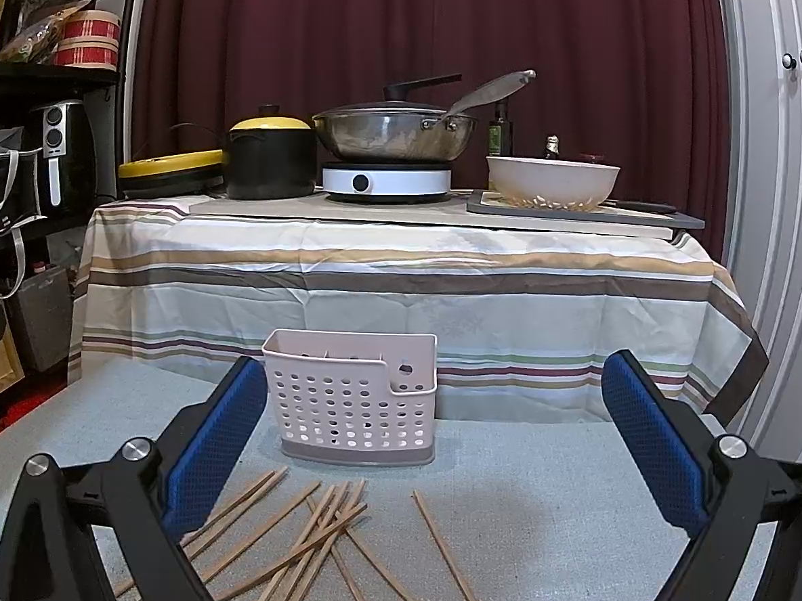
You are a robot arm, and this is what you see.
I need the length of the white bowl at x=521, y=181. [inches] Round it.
8 inches
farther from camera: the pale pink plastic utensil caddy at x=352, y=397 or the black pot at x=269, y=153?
the black pot
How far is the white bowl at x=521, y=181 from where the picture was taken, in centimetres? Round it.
64 centimetres
